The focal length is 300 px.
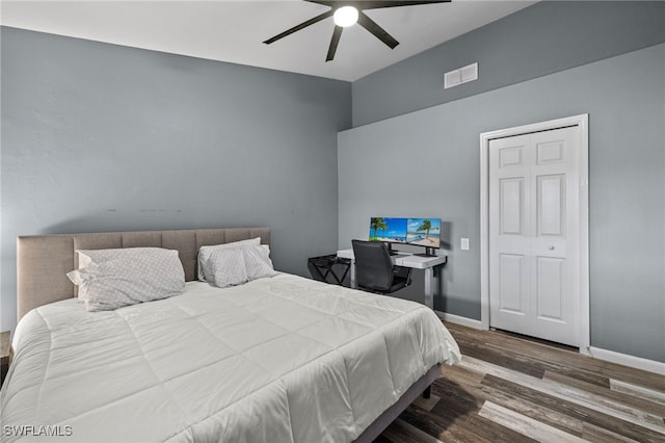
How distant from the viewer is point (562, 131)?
275 cm

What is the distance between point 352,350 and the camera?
4.68 ft

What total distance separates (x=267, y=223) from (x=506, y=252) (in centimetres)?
275

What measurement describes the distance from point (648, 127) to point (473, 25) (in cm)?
198

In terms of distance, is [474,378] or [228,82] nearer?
[474,378]

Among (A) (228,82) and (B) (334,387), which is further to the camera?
(A) (228,82)

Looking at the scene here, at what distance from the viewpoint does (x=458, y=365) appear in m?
2.51

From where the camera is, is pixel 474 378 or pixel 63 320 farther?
pixel 474 378

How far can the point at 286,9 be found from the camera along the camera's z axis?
274 cm

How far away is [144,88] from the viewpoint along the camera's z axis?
2.86m

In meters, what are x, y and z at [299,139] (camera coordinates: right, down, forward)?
(-0.45, -1.12, 4.09)

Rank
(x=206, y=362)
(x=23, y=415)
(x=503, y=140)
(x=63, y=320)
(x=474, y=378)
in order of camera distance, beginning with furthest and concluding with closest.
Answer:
(x=503, y=140), (x=474, y=378), (x=63, y=320), (x=206, y=362), (x=23, y=415)

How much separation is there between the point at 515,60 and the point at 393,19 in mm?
1396

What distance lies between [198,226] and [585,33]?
167 inches

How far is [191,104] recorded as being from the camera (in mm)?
3143

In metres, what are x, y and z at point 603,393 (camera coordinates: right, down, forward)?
(1.90, 1.21, 2.09)

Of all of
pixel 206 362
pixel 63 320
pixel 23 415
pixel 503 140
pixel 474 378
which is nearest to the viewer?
pixel 23 415

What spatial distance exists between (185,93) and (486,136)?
3.21 meters

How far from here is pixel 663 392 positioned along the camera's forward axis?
6.88 feet

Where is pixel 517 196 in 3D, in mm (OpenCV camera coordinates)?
(1897, -260, 3043)

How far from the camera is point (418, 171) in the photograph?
148 inches

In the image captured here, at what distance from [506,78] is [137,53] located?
149 inches

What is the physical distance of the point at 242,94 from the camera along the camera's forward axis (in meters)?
3.52
